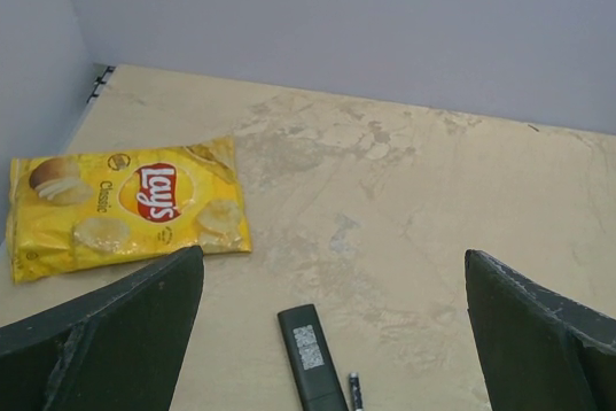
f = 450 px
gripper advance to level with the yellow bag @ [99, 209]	21.2 cm
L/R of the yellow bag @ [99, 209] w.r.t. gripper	left
